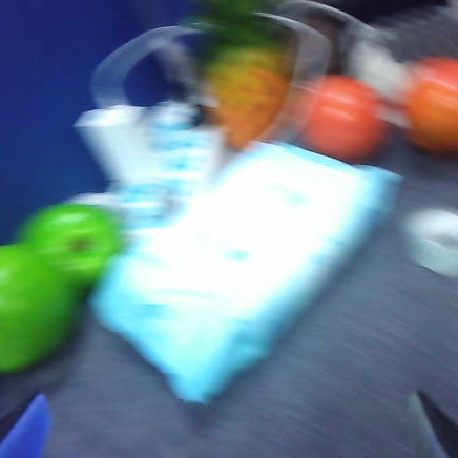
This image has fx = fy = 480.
Q1. Robot self-check: advance 710 mm in gripper direction; still short of the pineapple? (yes/no)
A1. no

Q2. Is the pineapple within 20 mm of the gripper's line of approach? (yes/no)
A2. no

